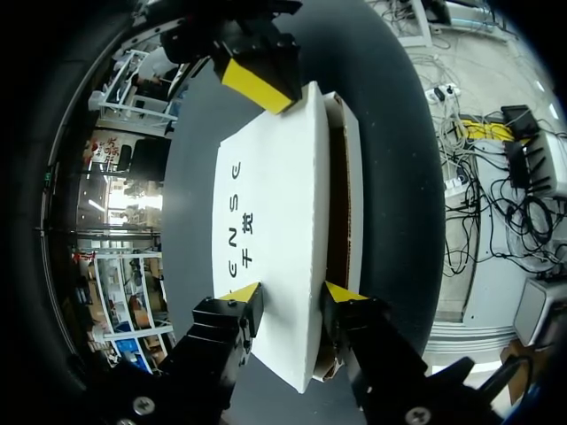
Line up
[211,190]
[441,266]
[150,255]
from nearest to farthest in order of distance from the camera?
[441,266] < [211,190] < [150,255]

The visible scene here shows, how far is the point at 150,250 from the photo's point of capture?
2046 mm

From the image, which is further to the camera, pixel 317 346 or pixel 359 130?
pixel 359 130

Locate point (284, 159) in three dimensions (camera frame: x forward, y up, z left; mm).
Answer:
(109, 36, 4)

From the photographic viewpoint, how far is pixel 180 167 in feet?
1.40

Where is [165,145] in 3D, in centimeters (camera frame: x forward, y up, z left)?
(149.5, 75.9, 130.6)

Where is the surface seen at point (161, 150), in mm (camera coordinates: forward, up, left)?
(1476, 707, 1330)

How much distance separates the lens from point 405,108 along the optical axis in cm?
10.9

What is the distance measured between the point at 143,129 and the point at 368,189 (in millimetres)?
3349

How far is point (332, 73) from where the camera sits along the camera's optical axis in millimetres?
150

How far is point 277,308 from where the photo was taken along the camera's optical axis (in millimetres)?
110

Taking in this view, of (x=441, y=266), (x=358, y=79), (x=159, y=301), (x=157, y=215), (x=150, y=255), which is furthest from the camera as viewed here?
(x=157, y=215)

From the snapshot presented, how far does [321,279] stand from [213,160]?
0.924ft

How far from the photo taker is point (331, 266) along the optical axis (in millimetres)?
117

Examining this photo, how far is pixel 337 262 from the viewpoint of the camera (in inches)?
4.53

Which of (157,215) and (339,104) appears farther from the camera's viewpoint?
(157,215)

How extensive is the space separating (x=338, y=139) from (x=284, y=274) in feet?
0.31

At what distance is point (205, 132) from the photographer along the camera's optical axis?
33.5 cm

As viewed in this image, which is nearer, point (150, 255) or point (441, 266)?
point (441, 266)

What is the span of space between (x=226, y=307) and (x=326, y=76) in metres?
0.22

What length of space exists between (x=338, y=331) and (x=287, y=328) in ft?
0.14

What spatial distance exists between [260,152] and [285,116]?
3.4 cm

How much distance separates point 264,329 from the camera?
0.394ft
